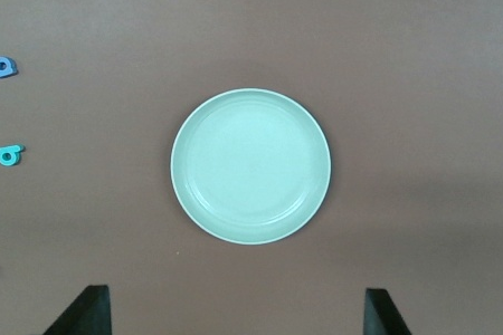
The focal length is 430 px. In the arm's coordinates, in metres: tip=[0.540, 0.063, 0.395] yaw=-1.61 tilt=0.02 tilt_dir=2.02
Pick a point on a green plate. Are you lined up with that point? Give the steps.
Green plate: pixel (250, 165)
Going straight down, the gripper lands at: (262, 149)
Gap right in the image: about -0.015 m
Gap up in the image: about -0.022 m
Image right, in the arm's axes = (cos(yaw), sin(yaw)) = (cos(-1.61), sin(-1.61)) = (-0.039, -0.999)
Image up, in the arm's axes = (-sin(yaw), cos(yaw)) = (0.999, -0.039)
Move = gap right * image right + gap up * image up = -0.015 * (-0.039, -0.999) + (-0.022) * (0.999, -0.039) = (-0.021, 0.016) m
Goal = tip + move = (0.540, 0.063) + (-0.021, 0.016) = (0.519, 0.079) m
Length of the move = sqrt((-0.021)^2 + 0.016^2) = 0.026 m
Lined up (within 0.02 m)? 0.026 >= 0.02, so no
